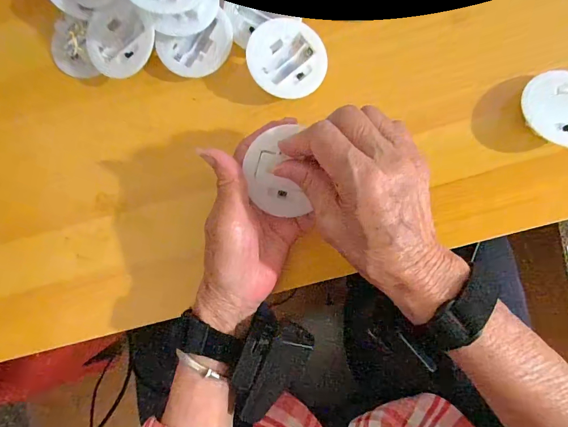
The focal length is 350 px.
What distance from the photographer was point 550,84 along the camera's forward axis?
27.9cm

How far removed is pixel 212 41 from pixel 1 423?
2.751ft

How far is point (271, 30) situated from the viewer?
29.1 centimetres

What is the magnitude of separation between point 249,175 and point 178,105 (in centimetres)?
12.1

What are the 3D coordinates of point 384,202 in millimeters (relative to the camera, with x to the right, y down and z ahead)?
(56, -6, 195)

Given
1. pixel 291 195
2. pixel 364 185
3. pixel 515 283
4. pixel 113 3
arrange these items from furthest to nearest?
pixel 515 283 > pixel 113 3 > pixel 291 195 > pixel 364 185

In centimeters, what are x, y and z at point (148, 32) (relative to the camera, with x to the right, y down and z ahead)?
(-11.1, -14.9, 29.2)

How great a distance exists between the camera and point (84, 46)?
1.018 ft

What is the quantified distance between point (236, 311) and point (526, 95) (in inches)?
10.98

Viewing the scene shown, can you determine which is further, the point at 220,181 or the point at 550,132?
the point at 550,132

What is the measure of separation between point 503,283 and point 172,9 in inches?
15.76

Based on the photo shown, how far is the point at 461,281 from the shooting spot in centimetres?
22.0

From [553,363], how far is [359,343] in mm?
139

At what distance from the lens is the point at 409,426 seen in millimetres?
287

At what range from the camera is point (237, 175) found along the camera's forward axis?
0.24m

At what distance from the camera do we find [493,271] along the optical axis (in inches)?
14.75

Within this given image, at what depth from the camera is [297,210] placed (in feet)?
0.90

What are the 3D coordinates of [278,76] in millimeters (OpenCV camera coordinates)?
(-5, -115, 297)

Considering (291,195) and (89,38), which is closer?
(291,195)

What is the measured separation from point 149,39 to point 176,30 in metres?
0.02

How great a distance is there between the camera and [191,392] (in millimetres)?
244

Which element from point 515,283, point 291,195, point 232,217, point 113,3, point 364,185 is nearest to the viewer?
point 364,185

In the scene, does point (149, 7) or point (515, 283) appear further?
point (515, 283)
